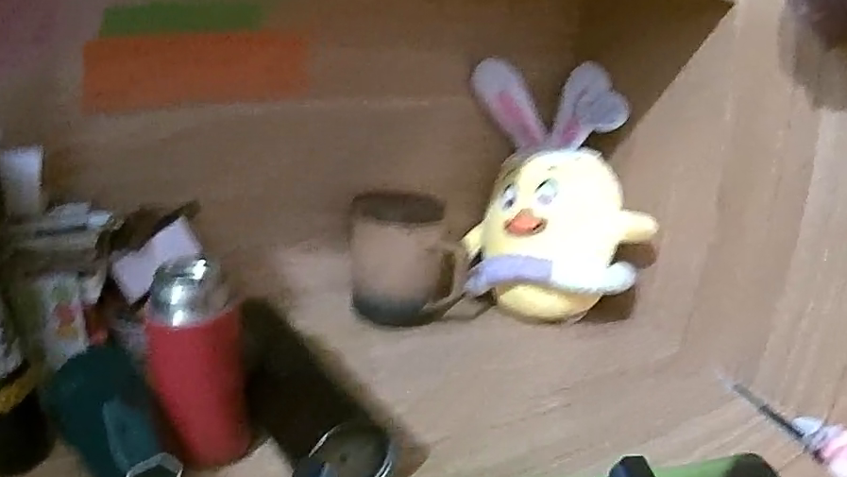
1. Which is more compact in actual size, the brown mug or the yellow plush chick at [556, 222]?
the brown mug
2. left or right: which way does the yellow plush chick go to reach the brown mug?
left
